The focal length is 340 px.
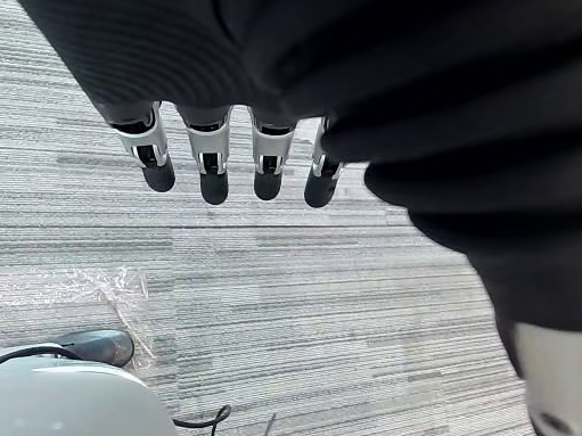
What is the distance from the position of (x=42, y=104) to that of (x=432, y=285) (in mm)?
832

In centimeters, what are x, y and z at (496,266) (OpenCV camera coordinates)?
(4.4, 1.1, 7.6)

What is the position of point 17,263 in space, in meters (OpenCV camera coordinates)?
(-0.410, 0.069, 0.494)

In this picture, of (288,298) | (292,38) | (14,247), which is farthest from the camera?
(288,298)

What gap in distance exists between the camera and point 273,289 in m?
0.64

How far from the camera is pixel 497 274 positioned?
0.253 feet

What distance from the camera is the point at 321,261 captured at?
685mm

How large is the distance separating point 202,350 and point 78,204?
315 mm

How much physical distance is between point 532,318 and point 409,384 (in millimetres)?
763

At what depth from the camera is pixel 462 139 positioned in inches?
2.50

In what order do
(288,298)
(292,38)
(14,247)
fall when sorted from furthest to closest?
(288,298)
(14,247)
(292,38)

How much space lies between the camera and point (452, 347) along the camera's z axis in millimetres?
795

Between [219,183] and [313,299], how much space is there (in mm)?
512

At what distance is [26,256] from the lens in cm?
50.0

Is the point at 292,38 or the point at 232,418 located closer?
the point at 292,38

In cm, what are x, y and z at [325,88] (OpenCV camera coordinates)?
(0.7, -2.6, 6.9)

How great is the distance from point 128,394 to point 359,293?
1.987 ft

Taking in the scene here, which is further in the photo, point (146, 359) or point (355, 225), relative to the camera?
point (355, 225)

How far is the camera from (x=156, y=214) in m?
0.57

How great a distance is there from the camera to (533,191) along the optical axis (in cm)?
6.3

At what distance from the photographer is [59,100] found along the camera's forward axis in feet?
1.78

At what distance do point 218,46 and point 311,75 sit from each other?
0.073 feet
